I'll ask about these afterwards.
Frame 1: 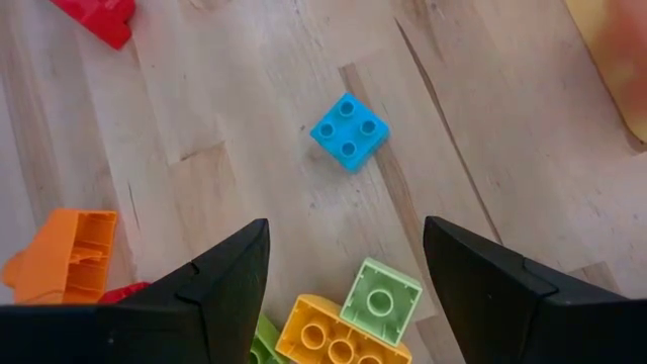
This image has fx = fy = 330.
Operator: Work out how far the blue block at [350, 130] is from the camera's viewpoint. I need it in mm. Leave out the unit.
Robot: 181
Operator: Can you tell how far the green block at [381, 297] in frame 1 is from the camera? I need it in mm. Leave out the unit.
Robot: 168
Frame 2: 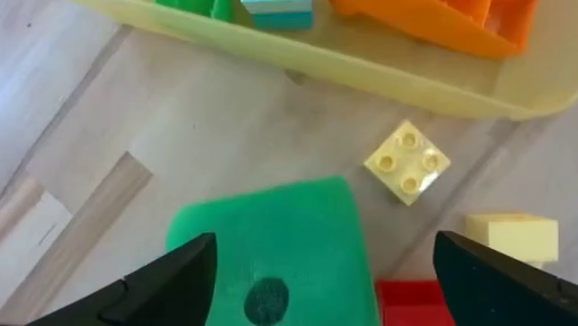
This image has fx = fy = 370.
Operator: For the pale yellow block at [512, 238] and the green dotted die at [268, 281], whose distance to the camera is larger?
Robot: pale yellow block
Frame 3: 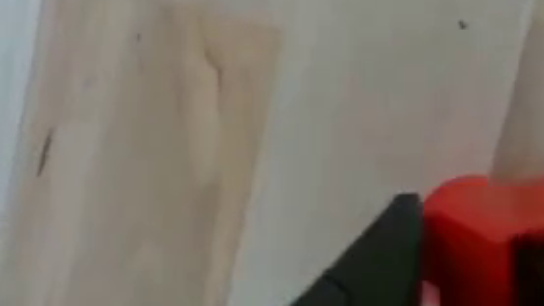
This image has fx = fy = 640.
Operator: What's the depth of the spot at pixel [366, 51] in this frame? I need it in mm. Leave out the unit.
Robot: 112
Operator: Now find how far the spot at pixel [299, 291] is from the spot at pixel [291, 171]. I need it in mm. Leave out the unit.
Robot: 23
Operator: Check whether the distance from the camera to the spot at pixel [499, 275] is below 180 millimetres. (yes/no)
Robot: Yes.
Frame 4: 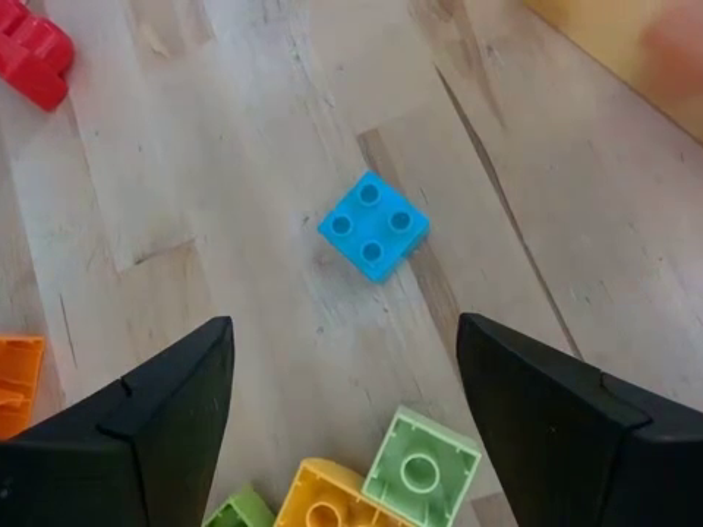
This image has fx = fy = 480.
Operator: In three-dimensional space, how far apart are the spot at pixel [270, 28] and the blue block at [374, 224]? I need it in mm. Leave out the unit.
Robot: 119
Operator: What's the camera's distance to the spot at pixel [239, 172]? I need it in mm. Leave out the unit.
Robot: 222
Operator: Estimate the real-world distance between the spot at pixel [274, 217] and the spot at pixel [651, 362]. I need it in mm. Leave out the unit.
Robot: 159
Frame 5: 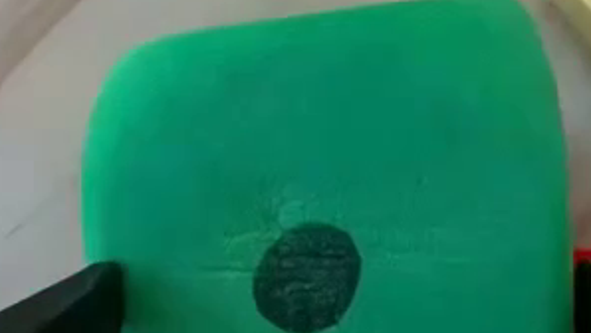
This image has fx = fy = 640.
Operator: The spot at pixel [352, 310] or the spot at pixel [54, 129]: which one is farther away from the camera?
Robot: spot at pixel [54, 129]
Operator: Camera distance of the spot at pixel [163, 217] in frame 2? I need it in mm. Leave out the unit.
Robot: 221
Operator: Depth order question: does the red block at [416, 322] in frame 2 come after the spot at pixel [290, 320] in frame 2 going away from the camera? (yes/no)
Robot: Yes.
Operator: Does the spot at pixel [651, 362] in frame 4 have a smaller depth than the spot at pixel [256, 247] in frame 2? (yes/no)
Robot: No.
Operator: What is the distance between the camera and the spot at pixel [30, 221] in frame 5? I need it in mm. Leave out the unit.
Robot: 195
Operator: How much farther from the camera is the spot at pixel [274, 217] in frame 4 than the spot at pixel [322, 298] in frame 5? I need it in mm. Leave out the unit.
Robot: 115
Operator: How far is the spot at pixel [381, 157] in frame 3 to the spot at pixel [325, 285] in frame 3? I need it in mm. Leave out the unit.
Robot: 47
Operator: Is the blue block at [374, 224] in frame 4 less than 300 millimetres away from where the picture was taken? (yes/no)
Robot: Yes.
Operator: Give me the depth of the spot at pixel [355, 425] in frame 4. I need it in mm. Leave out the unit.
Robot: 197
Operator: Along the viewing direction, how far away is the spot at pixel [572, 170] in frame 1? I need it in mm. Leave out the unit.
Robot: 172
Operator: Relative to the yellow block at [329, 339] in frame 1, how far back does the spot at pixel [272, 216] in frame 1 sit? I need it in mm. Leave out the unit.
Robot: 34
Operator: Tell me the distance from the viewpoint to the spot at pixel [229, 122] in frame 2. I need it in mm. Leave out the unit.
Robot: 218
